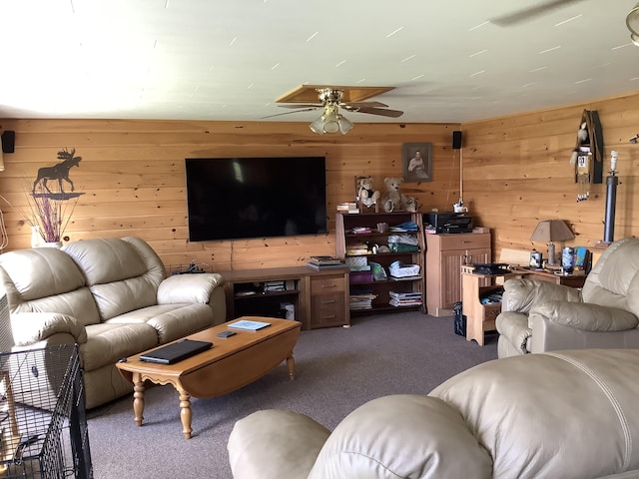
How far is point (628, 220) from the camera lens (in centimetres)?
439

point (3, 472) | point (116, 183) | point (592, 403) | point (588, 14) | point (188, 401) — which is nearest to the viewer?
point (592, 403)

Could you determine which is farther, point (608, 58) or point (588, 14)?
point (608, 58)

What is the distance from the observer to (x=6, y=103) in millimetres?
4090

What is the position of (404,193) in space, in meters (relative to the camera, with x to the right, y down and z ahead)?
(1.00, -0.55, 6.26)

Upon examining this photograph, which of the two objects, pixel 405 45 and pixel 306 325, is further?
pixel 306 325

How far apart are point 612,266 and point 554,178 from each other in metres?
1.71

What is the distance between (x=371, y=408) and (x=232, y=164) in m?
4.81

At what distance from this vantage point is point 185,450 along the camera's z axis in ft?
9.83

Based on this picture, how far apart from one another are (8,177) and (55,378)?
283cm

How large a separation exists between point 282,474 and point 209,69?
251cm

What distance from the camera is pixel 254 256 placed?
18.8 feet

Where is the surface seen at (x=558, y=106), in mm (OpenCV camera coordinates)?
(2233, -1245, 4977)

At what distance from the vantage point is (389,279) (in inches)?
233

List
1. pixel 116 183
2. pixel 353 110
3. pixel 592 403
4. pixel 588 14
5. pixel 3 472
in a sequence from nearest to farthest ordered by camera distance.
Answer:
1. pixel 592 403
2. pixel 3 472
3. pixel 588 14
4. pixel 353 110
5. pixel 116 183

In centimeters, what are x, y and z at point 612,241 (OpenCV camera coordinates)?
(231, 2, 420)

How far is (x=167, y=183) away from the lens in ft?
17.8

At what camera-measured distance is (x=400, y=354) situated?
4.55 m

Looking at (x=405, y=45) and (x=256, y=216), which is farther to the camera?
(x=256, y=216)

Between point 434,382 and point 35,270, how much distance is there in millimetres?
3103

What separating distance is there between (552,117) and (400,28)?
10.7 ft

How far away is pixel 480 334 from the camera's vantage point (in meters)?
4.77

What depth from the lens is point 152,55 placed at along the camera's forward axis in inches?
111
